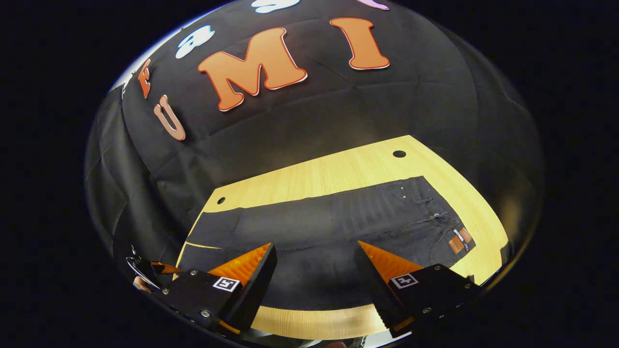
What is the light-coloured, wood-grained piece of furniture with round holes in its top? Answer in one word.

Table

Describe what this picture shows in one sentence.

A fisheye view shows a two-fingered gripper over dark jeans laid on a wooden table, with colourful letters on a black backdrop behind it.

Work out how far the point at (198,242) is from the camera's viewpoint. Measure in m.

0.45

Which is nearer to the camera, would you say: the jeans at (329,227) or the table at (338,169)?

jeans

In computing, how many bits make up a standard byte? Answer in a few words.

Eight bits

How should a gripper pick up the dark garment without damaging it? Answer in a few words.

Pinch a fold gently, then lift slowly

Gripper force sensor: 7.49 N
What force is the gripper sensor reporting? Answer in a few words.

7.49 N

